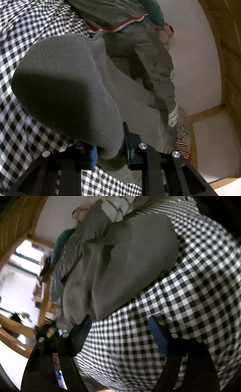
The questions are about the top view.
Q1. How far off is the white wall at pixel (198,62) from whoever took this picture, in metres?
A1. 0.893 metres

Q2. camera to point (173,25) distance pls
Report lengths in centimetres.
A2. 74.0 centimetres

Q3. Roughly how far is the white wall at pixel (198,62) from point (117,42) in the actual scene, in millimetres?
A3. 1093 millimetres

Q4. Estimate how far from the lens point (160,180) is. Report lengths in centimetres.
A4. 4.6 centimetres

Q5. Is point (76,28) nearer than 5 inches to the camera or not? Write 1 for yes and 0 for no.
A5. 0

